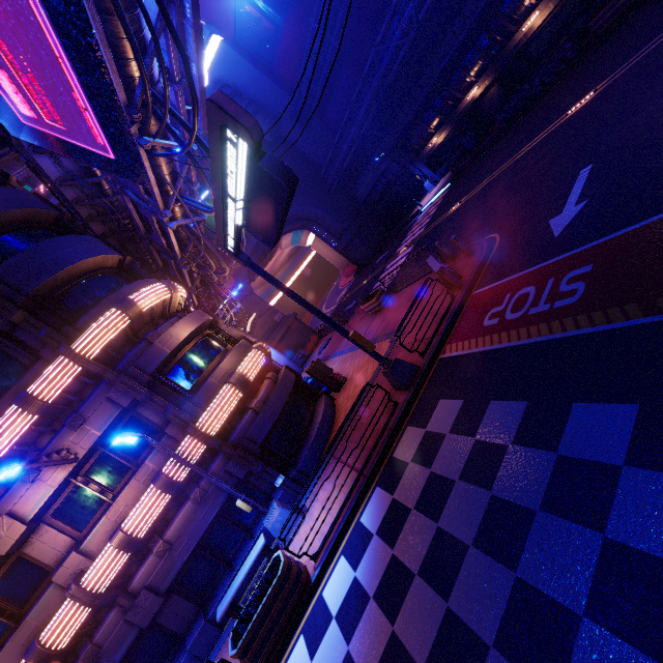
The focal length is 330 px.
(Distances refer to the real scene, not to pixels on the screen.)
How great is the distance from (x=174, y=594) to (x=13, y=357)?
969 centimetres

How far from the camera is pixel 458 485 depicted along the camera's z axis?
21.2 feet

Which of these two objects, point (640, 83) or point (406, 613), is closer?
point (406, 613)

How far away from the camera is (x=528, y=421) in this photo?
5.96 m

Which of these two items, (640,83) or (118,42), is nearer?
(118,42)

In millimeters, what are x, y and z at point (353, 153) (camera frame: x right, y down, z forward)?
(2417, -19277, 35969)

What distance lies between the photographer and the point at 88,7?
6227mm

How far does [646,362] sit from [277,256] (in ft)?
191

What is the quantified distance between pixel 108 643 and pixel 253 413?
25.9 ft

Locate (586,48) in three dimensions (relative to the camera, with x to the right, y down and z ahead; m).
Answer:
(13.04, -14.46, 16.92)

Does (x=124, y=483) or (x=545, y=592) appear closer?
(x=545, y=592)

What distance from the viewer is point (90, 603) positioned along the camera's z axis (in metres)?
9.52

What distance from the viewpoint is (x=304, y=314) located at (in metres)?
70.7

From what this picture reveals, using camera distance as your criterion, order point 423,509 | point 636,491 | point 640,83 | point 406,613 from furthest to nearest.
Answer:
point 640,83 → point 423,509 → point 406,613 → point 636,491

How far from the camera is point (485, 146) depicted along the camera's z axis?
23.5 meters

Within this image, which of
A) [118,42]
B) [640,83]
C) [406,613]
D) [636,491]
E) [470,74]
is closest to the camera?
[636,491]

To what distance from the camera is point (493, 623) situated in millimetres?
4430

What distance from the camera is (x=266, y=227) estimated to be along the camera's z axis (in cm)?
718

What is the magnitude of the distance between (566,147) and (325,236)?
33440 mm

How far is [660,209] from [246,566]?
46.4 feet

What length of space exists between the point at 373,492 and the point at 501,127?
2458 cm

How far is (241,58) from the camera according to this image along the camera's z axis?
3659 centimetres

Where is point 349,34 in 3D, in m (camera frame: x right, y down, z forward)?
(1.81, -29.66, 33.12)
